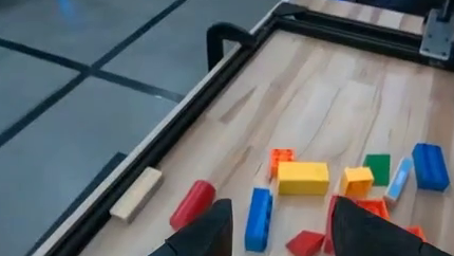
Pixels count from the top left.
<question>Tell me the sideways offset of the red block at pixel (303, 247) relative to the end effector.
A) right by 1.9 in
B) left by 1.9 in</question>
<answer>A</answer>
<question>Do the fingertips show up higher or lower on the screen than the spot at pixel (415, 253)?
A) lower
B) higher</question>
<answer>B</answer>
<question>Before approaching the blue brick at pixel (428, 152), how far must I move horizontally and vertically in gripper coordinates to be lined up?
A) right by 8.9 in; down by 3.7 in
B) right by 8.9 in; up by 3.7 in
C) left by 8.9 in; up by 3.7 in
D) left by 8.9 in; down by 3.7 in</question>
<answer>A</answer>
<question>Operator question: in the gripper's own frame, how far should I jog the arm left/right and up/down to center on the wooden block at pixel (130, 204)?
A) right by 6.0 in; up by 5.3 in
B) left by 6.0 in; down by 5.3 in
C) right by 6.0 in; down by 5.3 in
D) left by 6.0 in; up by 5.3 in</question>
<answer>B</answer>
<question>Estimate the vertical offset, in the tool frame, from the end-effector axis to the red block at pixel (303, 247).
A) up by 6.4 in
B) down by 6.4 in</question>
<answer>B</answer>
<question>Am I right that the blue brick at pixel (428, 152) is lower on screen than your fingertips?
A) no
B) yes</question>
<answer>A</answer>
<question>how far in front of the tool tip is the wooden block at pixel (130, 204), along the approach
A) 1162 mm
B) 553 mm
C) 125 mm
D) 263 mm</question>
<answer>D</answer>
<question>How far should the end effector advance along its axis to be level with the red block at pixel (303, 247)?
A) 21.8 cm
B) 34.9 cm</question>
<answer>A</answer>
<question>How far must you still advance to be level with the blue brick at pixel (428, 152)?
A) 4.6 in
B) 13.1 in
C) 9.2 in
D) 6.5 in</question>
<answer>B</answer>
